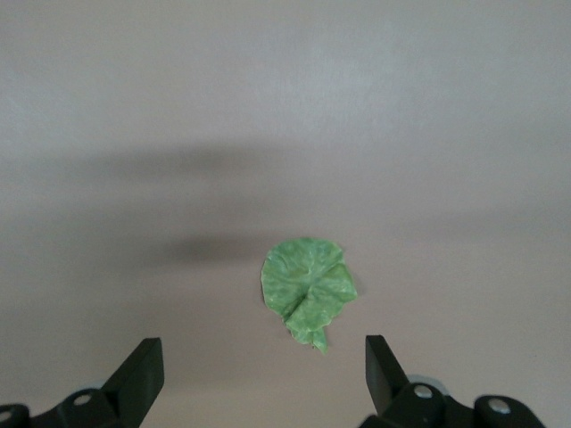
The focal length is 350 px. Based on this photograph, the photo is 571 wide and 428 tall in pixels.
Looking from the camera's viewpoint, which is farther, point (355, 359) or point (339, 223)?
point (355, 359)

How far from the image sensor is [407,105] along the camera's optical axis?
0.35 meters

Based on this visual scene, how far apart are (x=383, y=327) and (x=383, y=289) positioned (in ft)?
0.17

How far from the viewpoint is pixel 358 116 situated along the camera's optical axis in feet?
1.16

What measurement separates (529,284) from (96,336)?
0.52 meters

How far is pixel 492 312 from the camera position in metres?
0.42

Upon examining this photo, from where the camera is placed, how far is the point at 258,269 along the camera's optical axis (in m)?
0.40

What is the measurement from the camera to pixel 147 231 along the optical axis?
0.38m

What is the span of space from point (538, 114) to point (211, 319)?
425 mm

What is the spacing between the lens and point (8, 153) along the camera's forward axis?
35.4cm

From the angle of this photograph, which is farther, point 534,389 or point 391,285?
point 534,389

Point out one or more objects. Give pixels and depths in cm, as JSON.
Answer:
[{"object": "lettuce", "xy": [307, 291], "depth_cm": 39.5}]

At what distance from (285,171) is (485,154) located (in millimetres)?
216

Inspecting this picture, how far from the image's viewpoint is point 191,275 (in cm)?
39.4

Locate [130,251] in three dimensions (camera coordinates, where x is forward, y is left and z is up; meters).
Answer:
(0.385, 0.176, -0.041)

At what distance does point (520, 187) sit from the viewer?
378mm

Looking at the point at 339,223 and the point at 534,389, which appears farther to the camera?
the point at 534,389

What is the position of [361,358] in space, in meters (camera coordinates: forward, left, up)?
(0.430, -0.093, -0.178)
